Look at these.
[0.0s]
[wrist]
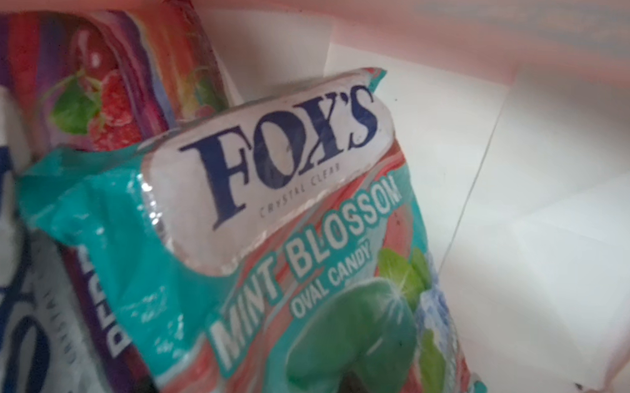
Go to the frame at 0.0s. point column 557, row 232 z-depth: 0.173 meters
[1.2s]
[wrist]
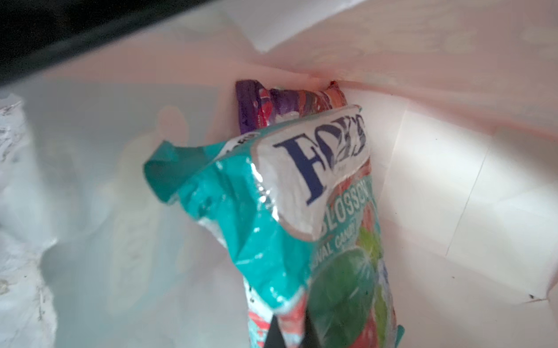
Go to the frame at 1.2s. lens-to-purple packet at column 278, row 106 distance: 0.163 meters
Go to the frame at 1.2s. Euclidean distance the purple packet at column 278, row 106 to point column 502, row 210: 0.205 meters
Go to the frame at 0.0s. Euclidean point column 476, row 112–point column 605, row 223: 0.058 meters
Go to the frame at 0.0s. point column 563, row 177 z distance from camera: 0.166 meters
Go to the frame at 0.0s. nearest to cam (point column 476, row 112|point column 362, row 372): point column 362, row 372
